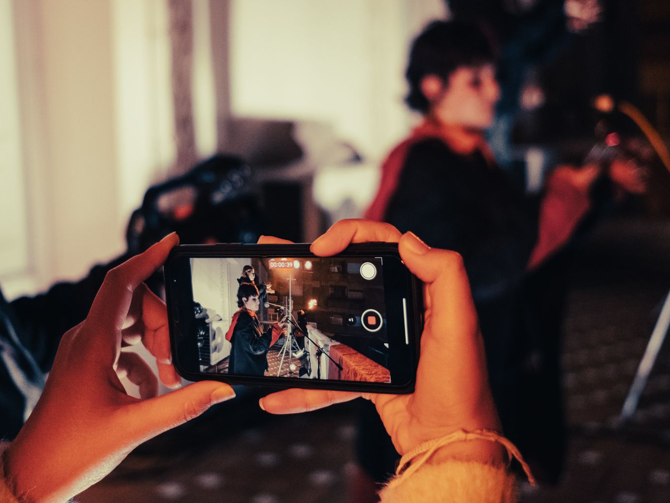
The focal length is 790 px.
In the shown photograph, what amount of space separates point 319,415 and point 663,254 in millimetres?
3995

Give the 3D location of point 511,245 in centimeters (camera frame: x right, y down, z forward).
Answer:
(37, -1, 163)

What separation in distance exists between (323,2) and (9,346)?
381 cm

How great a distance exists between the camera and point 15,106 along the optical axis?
2.97m

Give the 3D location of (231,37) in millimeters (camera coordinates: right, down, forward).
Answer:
(-476, -987, 3589)

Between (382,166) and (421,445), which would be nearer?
(421,445)

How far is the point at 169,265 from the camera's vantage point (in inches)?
25.0

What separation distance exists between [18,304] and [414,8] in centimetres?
466

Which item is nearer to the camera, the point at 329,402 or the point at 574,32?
the point at 329,402

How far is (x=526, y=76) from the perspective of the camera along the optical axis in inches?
129

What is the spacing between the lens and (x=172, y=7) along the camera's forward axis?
125 inches

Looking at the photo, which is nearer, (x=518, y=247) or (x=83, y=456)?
(x=83, y=456)

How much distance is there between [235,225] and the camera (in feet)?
3.36

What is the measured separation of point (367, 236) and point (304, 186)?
2.94m

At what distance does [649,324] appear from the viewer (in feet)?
14.5

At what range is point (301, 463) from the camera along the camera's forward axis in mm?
2759

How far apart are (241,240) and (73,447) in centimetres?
41

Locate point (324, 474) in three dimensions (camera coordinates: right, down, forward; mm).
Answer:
(-35, 749, 2669)

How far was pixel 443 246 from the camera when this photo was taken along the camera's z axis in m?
1.42

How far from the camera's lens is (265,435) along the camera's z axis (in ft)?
9.86

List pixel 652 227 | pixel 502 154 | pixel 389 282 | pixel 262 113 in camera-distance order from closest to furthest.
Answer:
pixel 389 282 → pixel 502 154 → pixel 262 113 → pixel 652 227

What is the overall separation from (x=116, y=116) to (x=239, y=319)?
2.54 metres

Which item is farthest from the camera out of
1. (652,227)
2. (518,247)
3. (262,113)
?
(652,227)
